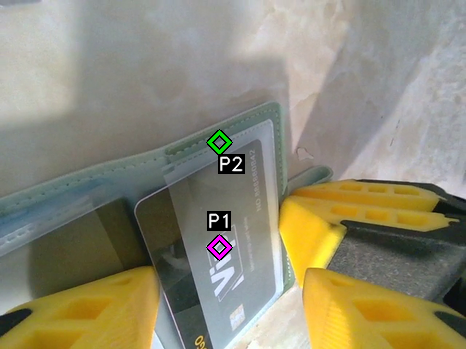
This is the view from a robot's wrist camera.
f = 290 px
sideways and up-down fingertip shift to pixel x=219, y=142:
0.4 cm to the left, 3.7 cm up
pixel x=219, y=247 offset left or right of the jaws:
0.4 cm to the left
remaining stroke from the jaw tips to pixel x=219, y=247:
1.8 cm
